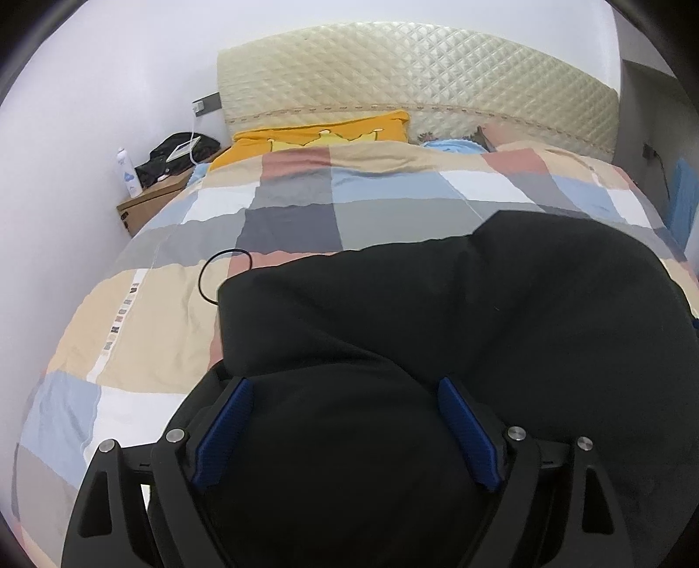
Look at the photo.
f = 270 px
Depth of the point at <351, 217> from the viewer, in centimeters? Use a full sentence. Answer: The point at <351, 217> lies at roughly 44.3 cm from the camera.
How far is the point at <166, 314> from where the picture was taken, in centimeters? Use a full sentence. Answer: The point at <166, 314> sits 30.4 cm from the camera.
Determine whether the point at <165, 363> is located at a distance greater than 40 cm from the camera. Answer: no
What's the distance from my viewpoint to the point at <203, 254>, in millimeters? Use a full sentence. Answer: In this image, the depth of the point at <203, 254> is roughly 391 mm.
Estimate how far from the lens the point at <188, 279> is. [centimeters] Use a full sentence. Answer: In camera coordinates, the point at <188, 279> has a depth of 35.1 cm.
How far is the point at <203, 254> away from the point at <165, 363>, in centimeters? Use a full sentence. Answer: Measured in 3D, the distance from the point at <203, 254> to the point at <165, 363> is 20.5 cm.
